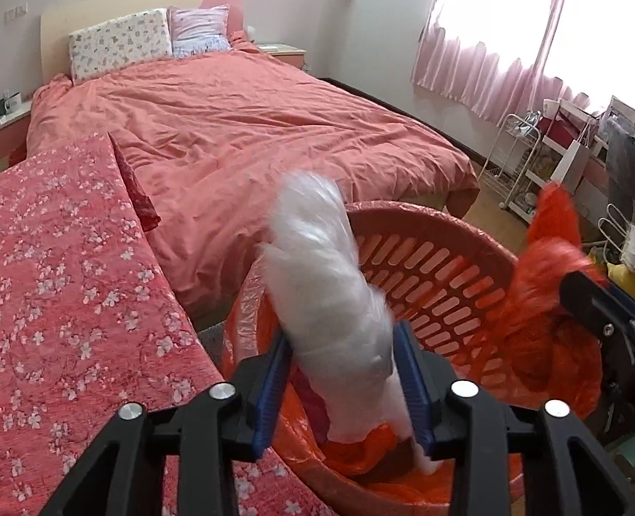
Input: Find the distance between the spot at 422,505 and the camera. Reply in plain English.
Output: The depth of the spot at 422,505 is 12.5 centimetres.
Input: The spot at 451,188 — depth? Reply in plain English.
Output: Judging by eye, the spot at 451,188 is 105.0 centimetres from the camera.
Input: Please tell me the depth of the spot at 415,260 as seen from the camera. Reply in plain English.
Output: Looking through the camera, the spot at 415,260 is about 33.9 centimetres away.
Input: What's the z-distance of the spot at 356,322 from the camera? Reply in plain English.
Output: Along the camera's viewing axis, the spot at 356,322 is 10.4 centimetres out.
